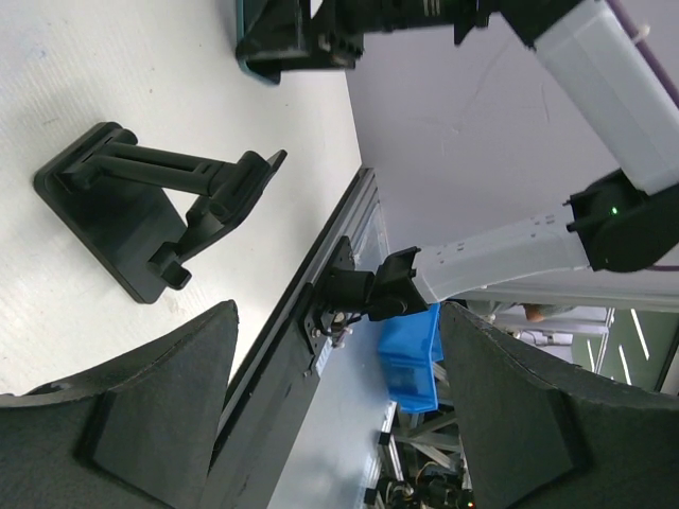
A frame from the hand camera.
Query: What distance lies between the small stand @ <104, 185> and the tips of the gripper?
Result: about 19.3 cm
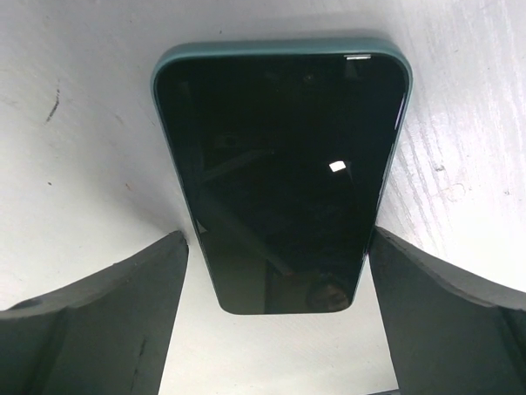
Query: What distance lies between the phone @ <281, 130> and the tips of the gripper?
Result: about 6.0 cm
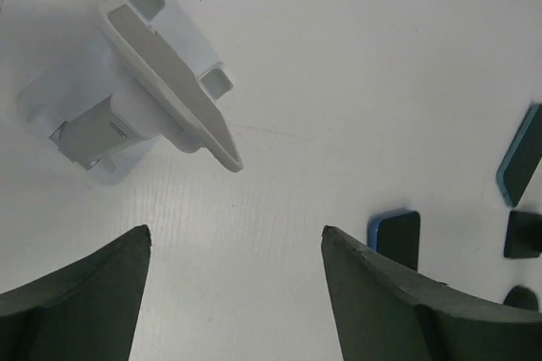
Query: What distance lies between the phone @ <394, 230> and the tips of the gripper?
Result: about 25.8 cm
